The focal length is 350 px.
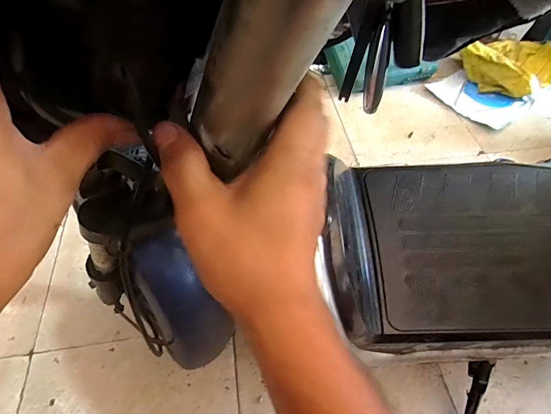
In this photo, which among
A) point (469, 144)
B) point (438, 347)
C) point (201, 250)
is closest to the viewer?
point (201, 250)

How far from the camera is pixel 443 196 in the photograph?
522mm

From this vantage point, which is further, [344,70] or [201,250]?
[344,70]

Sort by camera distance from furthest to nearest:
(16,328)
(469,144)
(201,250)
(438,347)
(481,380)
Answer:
1. (469,144)
2. (16,328)
3. (481,380)
4. (438,347)
5. (201,250)

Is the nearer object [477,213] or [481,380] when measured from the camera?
[477,213]

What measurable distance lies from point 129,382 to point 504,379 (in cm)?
72.4

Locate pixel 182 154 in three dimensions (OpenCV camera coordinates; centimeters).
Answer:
(-5.0, -2.9, 18.9)

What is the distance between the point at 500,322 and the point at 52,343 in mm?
807

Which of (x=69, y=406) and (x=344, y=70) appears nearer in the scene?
(x=69, y=406)

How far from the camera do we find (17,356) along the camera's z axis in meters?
0.702

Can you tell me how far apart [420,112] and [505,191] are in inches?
28.60

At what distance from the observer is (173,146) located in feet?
0.640

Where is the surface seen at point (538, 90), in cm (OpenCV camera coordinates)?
(91.5, -40.4, 119.6)

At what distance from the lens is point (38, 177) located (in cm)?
15.7

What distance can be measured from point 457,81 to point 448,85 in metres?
0.056

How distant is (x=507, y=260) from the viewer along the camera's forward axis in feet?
1.578

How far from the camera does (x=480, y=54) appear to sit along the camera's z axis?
3.909 ft

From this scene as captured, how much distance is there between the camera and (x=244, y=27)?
0.148 metres

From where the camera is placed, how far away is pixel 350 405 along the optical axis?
173mm

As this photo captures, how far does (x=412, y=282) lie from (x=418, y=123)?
2.718 ft

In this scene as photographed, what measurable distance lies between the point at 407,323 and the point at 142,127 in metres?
0.393

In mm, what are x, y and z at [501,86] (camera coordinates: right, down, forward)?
(785, -416, 1197)

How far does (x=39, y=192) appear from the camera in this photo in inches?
6.20
